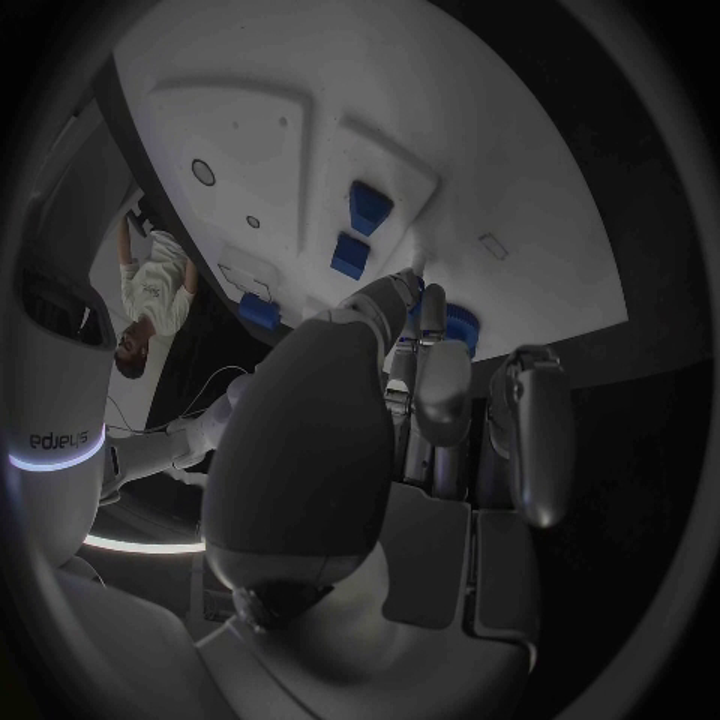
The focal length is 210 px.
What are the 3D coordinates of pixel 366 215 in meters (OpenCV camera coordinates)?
(0.002, -0.056, 0.089)

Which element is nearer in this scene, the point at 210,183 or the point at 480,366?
the point at 210,183

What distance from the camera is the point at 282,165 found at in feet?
0.292

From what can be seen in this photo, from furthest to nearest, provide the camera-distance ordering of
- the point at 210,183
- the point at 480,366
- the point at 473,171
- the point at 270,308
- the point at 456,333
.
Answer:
the point at 270,308 > the point at 480,366 > the point at 456,333 > the point at 210,183 > the point at 473,171

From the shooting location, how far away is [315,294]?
0.225m

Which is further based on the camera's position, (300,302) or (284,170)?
(300,302)

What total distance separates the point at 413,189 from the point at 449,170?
0.065 ft

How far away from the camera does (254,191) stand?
4.20 inches

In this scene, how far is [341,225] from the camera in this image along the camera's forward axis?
12.0 centimetres

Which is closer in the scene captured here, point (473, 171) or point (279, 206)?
point (473, 171)

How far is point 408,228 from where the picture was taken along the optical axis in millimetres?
115

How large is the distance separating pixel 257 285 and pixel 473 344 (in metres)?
0.230

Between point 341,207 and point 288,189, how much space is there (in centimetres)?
3.5

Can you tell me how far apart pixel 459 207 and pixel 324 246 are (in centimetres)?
9.5

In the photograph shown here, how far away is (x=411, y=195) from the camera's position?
8.8 centimetres

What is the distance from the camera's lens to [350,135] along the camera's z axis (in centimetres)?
7.0

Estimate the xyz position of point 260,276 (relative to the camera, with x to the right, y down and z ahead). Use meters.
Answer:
(-0.108, -0.070, 0.191)

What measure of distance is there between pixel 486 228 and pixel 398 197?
52mm

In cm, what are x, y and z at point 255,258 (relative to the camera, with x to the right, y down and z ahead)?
(-11.5, -8.7, 18.9)

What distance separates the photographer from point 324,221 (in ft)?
0.392

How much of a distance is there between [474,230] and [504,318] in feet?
0.260

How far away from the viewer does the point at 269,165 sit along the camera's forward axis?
0.293ft

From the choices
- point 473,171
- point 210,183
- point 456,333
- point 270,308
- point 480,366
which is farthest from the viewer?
point 270,308
